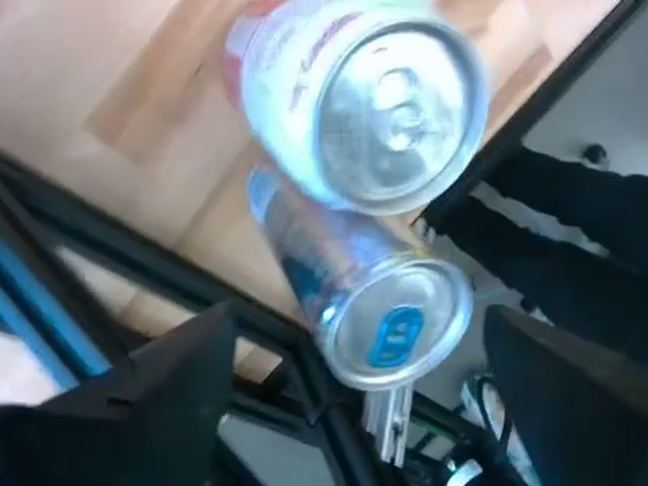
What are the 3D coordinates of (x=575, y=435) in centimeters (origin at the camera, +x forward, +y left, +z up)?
(7.4, -4.3, -3.3)

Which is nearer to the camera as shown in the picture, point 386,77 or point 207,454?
point 207,454

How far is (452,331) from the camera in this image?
0.149 metres

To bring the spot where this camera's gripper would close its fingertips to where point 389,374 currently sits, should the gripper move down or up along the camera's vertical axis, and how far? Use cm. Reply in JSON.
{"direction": "down", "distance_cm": 2.5}

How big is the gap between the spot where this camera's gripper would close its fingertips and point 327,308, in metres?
0.029

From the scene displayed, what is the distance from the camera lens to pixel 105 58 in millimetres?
197

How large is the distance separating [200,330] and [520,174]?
1.165 m

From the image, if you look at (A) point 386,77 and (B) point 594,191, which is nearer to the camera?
(A) point 386,77

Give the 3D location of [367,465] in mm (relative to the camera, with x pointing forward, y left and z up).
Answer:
(216, -22, -111)

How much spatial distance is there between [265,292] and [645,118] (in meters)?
1.812

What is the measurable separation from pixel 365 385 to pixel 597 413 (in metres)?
0.089

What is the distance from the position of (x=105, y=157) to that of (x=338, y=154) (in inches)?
5.81

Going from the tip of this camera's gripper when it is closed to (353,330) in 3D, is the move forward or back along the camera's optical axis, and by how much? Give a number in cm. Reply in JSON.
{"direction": "forward", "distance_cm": 2.8}

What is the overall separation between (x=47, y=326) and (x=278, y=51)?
117 millimetres

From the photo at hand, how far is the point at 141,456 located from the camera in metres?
0.060

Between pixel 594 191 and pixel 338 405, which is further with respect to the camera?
pixel 594 191

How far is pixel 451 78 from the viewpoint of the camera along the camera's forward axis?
0.400ft

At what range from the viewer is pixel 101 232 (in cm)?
21.0

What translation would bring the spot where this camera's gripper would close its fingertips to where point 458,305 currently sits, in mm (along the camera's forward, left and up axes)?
(36, -34, -1)

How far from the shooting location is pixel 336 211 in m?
0.155

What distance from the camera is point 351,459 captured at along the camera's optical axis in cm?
21.8

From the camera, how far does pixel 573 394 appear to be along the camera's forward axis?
2.93 inches

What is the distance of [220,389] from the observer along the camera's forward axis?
91 mm

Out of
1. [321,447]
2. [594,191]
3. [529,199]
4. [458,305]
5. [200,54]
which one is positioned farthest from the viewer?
[529,199]

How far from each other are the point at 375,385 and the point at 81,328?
0.328 ft

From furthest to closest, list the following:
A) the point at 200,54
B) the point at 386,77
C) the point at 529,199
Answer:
the point at 529,199 > the point at 200,54 > the point at 386,77

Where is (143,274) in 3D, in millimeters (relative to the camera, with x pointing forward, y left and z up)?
(227, 94, -17)
